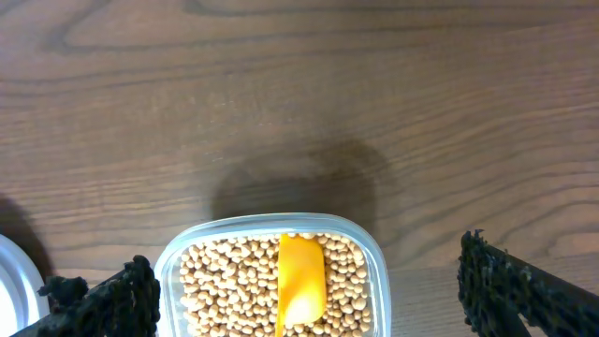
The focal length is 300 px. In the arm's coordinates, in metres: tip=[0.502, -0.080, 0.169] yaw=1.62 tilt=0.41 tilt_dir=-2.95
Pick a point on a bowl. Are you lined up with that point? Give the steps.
Bowl: pixel (285, 223)
Going straight down, the gripper lands at: (308, 214)
Gap right in the picture ~ -0.014 m
Gap up in the picture ~ -0.005 m
Picture right, in the arm's axes = (cos(yaw), sin(yaw)) = (cos(1.62), sin(1.62)) = (-0.049, 0.999)
Picture up, in the arm's axes = (-sin(yaw), cos(yaw)) = (-0.999, -0.049)
Move = gap right * picture right + gap up * picture up = -0.014 * (-0.049, 0.999) + (-0.005) * (-0.999, -0.049) = (0.006, -0.014) m
Target = tip + move = (0.502, -0.080) + (0.006, -0.014) = (0.508, -0.094) m
Distance to move = sqrt(0.006**2 + (-0.014)**2) = 0.015 m
Lined up (within 0.02 m)? 0.015 < 0.02, so yes
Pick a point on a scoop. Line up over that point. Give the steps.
Scoop: pixel (302, 284)
Going straight down, the gripper lands at: (308, 214)
Gap right in the picture ~ -0.003 m
Gap up in the picture ~ -0.047 m
Picture right, in the arm's axes = (cos(yaw), sin(yaw)) = (cos(1.62), sin(1.62)) = (-0.049, 0.999)
Picture up, in the arm's axes = (-sin(yaw), cos(yaw)) = (-0.999, -0.049)
Move = gap right * picture right + gap up * picture up = -0.003 * (-0.049, 0.999) + (-0.047) * (-0.999, -0.049) = (0.047, -0.001) m
Target = tip + move = (0.502, -0.080) + (0.047, -0.001) = (0.549, -0.081) m
Distance to move = sqrt(0.047**2 + (-0.001)**2) = 0.047 m
Lined up to begin with (within 0.02 m)? 0.047 >= 0.02, so no
